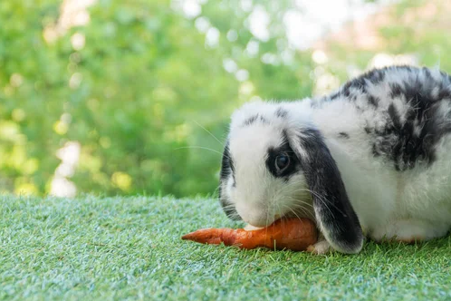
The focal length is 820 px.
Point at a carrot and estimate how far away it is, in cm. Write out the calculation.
Position in the image: (263, 237)
Edges: (183, 237), (317, 234)
Size in pixels = sqrt((317 - 183)**2 + (237 - 234)**2) = 134 px
Real size ~ 11.7 cm
Distance = focal length * real size / size in pixels = 820 * 11.7 / 134 = 71.6 cm
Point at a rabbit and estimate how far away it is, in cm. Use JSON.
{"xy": [368, 159], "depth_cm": 73.6}
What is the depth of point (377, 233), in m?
0.76
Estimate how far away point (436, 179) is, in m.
0.74
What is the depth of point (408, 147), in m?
0.74
